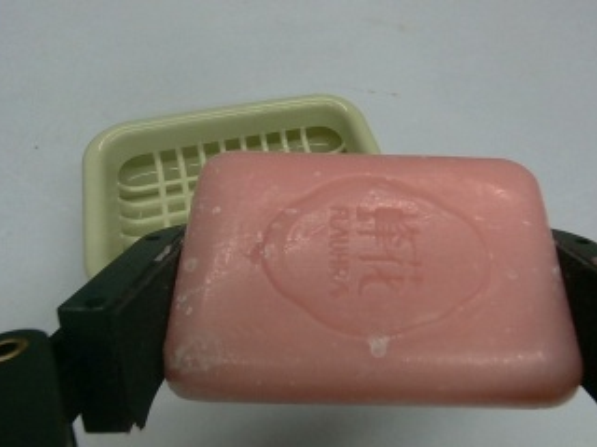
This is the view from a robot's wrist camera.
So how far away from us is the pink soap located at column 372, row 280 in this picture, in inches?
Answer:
approx. 2.9 in
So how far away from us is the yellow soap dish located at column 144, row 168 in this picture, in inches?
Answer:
approx. 7.2 in
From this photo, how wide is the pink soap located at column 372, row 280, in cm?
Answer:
approx. 4.8 cm
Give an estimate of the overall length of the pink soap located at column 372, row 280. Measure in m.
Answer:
approx. 0.073 m
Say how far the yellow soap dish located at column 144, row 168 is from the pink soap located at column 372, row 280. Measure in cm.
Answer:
approx. 14.3 cm
